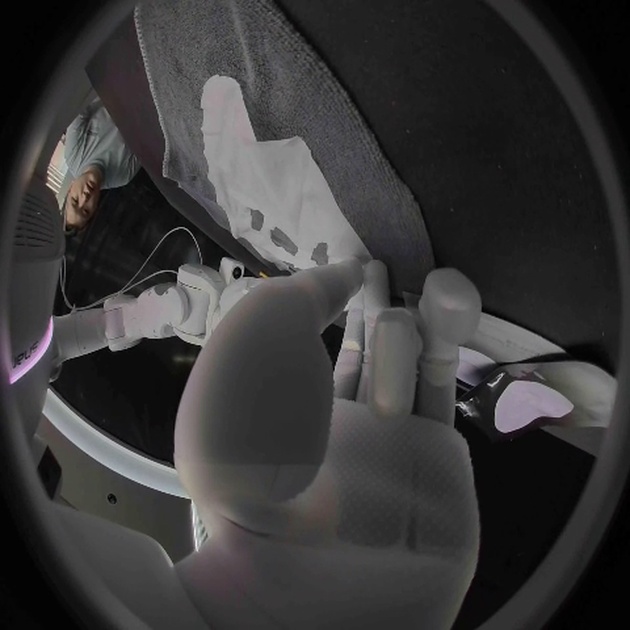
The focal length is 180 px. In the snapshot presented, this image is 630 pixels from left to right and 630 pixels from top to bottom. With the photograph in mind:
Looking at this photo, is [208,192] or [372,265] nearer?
[372,265]

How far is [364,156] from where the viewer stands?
5.8cm

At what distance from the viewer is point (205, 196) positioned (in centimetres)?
17.4

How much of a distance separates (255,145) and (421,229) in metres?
0.097

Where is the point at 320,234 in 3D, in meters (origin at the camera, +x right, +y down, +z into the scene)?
(0.003, -0.049, 0.126)

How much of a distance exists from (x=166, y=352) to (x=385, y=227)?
53.64 inches

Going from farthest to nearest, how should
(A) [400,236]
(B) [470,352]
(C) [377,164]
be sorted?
(B) [470,352] → (A) [400,236] → (C) [377,164]

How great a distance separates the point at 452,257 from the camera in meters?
0.071

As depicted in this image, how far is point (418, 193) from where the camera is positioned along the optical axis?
0.059m

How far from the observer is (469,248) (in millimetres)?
60

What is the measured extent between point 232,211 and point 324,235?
0.137 metres

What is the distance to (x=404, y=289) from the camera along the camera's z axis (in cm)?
11.2

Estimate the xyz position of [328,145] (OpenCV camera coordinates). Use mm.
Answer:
(5, -58, 62)

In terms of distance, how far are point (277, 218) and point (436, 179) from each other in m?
0.125

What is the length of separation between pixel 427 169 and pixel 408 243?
0.117 ft

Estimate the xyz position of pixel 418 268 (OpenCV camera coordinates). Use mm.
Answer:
(57, -22, 89)

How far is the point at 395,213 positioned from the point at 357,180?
2.1cm

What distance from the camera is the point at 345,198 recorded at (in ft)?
0.274

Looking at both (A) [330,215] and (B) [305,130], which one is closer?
(B) [305,130]

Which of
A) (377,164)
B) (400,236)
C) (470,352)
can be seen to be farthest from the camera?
(470,352)

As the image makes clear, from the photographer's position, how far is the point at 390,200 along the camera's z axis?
0.224 ft

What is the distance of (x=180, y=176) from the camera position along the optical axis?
137 millimetres

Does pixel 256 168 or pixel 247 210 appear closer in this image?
pixel 256 168
